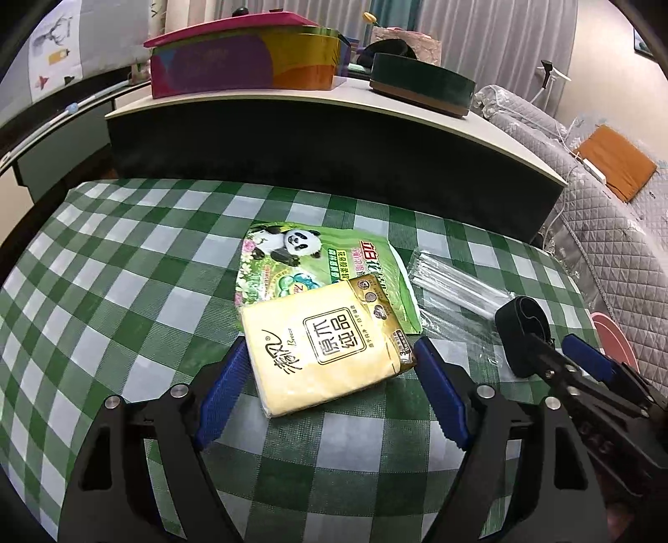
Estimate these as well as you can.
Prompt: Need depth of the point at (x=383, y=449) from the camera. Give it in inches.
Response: approx. 4.3 in

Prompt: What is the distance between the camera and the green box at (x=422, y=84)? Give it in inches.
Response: approx. 8.8 in

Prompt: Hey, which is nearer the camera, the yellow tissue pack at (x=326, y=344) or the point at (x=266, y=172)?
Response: the yellow tissue pack at (x=326, y=344)

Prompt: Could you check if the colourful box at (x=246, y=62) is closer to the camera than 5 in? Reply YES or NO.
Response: NO

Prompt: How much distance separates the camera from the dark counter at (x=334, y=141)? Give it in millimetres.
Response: approx. 217 mm

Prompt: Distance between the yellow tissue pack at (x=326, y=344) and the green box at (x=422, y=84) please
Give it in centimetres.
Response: approx. 29.3 cm

